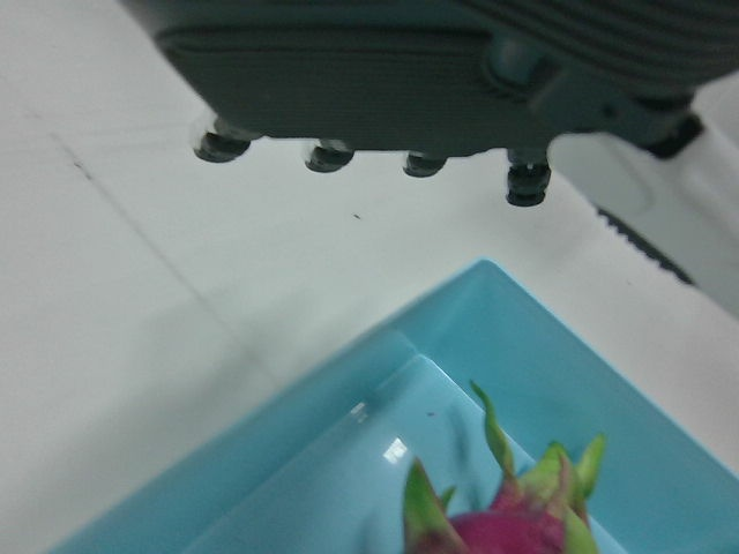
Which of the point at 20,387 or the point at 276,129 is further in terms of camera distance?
the point at 20,387

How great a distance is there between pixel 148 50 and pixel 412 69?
1.917 feet

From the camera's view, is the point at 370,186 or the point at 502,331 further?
the point at 370,186

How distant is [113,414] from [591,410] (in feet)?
0.94

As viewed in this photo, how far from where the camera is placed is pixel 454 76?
3.34 inches

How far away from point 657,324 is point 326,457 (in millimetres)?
523

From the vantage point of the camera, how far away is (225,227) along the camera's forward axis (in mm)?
434

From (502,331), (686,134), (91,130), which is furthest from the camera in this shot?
(91,130)

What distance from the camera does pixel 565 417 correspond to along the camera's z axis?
1.162ft

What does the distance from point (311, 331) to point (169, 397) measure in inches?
4.56

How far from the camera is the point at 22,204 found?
359mm

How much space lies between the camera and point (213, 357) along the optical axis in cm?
34.4

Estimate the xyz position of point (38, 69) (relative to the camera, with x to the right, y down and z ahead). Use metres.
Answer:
(-0.291, -0.179, 0.465)

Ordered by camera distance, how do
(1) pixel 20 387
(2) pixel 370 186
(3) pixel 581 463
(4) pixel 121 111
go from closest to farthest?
(1) pixel 20 387
(3) pixel 581 463
(4) pixel 121 111
(2) pixel 370 186

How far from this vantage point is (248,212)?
459mm

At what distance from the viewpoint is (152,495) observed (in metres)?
0.18

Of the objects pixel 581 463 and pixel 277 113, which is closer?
pixel 277 113

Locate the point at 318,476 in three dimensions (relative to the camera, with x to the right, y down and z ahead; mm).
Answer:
(-31, 117, 310)

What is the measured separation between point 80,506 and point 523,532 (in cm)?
20.8

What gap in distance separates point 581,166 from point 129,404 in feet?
0.92

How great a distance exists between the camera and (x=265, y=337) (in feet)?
1.23

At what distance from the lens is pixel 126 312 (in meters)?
0.34

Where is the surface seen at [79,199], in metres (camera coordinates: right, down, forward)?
(-0.211, -0.055, 0.385)
